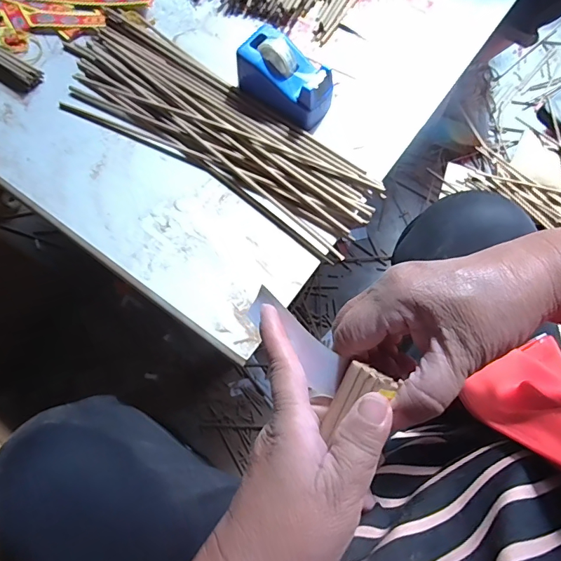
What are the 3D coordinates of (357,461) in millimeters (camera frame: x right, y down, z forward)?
(35, 82, 189)

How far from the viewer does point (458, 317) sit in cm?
19.7

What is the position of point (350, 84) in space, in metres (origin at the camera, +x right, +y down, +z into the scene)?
(0.080, -0.222, 0.473)

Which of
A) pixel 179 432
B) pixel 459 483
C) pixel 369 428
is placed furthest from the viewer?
pixel 179 432

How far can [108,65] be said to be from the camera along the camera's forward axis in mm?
467

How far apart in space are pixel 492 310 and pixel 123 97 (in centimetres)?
43.6

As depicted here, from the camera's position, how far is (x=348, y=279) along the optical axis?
0.861m

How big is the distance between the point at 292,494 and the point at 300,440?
2.3 centimetres

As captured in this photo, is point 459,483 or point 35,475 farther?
point 35,475

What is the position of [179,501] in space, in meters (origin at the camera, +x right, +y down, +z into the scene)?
(-0.090, 0.198, 0.373)

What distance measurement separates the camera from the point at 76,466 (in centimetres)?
35.9

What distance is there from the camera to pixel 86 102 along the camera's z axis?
457 mm

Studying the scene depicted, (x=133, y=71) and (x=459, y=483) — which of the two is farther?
(x=133, y=71)

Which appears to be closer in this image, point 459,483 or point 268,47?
point 459,483

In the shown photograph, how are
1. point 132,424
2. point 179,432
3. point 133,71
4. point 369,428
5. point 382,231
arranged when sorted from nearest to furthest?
1. point 369,428
2. point 132,424
3. point 133,71
4. point 179,432
5. point 382,231

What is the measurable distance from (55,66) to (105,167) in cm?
14.7

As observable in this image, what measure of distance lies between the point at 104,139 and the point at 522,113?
3.103ft

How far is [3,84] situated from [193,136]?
0.230 m

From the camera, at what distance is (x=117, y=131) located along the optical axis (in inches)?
17.65

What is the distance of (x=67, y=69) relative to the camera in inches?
18.47

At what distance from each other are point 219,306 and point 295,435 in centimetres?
20.6

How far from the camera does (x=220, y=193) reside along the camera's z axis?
1.400 ft

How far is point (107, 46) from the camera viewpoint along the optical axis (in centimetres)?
47.5
